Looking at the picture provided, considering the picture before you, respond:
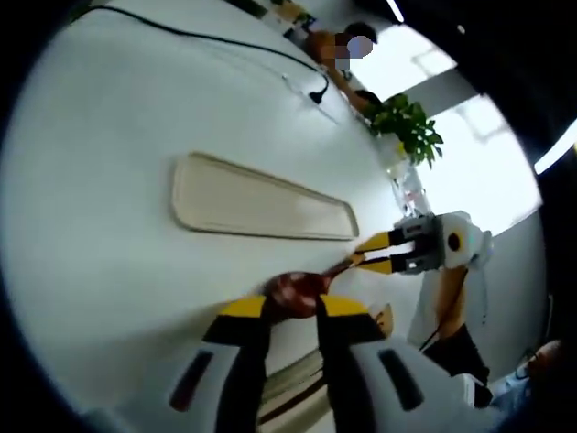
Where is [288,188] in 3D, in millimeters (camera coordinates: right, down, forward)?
(0, -33, 220)

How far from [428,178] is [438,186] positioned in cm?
16.3

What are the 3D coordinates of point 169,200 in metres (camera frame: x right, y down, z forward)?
(-0.084, -0.011, 0.117)

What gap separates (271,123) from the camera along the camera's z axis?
0.808 ft

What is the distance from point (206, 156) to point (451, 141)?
2.688 metres

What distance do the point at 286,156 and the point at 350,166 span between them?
9.35 inches

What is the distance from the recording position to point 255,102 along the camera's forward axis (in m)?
0.236

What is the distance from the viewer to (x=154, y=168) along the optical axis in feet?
0.370

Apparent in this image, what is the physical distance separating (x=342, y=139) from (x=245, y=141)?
1.184ft

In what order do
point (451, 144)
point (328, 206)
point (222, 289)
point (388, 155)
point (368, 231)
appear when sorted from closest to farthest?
point (222, 289) < point (328, 206) < point (368, 231) < point (388, 155) < point (451, 144)

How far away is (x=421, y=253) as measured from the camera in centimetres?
18.7

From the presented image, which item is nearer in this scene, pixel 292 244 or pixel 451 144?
pixel 292 244

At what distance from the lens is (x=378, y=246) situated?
0.204m

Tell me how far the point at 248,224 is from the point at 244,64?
30.4 cm

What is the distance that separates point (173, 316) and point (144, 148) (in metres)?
0.121

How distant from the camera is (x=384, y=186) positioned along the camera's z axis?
65.5 centimetres

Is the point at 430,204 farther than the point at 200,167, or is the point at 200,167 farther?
the point at 430,204

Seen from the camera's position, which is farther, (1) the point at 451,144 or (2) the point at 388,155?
(1) the point at 451,144

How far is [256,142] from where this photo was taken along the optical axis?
0.208 meters

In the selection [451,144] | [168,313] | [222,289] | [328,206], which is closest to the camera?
[168,313]

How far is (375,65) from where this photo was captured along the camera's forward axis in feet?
7.118

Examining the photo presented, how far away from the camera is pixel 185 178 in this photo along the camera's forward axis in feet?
0.428

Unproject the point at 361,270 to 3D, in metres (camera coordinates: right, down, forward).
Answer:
(0.114, 0.085, 0.277)
